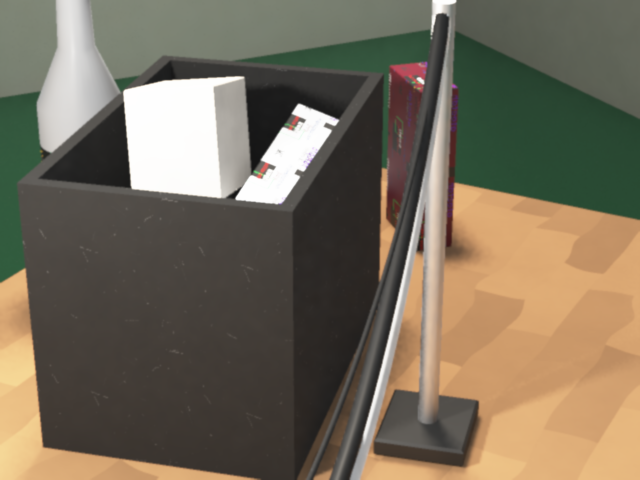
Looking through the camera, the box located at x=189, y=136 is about 105.2 cm away.
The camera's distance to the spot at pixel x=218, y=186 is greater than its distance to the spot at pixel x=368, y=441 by 22.5 cm.
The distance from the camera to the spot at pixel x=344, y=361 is 117.9 cm.
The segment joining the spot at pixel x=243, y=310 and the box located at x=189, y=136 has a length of 14.6 cm.
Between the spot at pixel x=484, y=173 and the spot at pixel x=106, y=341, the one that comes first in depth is the spot at pixel x=106, y=341.
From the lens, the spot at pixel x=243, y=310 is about 99.3 cm away.
